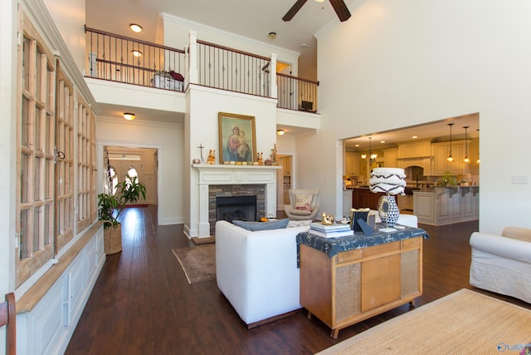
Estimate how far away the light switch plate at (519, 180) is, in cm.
344.4
